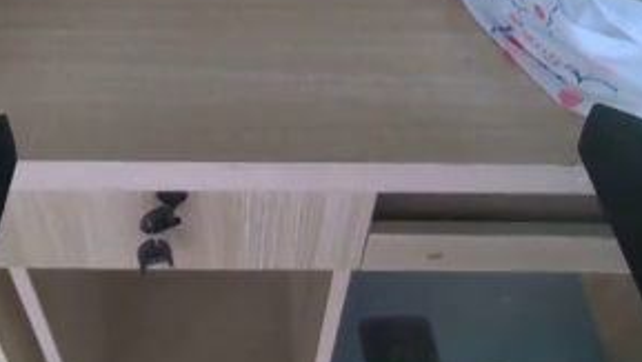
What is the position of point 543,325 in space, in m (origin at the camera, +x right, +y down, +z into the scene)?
(0.334, 0.223, 1.169)

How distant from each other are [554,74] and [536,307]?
750mm

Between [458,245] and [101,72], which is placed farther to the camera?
[458,245]

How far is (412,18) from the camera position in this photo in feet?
1.814

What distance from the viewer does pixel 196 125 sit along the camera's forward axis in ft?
1.513

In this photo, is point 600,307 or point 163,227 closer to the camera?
point 163,227

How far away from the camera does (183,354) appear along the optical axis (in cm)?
93.8

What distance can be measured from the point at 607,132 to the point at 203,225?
39.8 centimetres

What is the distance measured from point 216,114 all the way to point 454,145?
15.3 centimetres

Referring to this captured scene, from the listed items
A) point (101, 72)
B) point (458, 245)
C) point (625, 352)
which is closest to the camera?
point (101, 72)

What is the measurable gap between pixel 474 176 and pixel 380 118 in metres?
0.069

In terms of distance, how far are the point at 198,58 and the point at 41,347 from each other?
0.335 metres

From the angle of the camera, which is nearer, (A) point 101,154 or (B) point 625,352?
(A) point 101,154

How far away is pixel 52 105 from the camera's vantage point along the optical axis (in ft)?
1.503

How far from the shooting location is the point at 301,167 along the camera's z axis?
45.3cm

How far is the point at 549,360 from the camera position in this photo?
1.135 meters

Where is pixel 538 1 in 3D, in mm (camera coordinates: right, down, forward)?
(136, -114, 482)

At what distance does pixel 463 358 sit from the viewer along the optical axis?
3.678 ft

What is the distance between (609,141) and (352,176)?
0.333 m

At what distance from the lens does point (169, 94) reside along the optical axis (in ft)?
1.561

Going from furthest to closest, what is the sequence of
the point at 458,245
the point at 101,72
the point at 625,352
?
the point at 625,352
the point at 458,245
the point at 101,72

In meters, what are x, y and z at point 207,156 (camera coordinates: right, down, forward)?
(-0.071, -0.014, 0.446)

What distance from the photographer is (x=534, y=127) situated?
493 millimetres
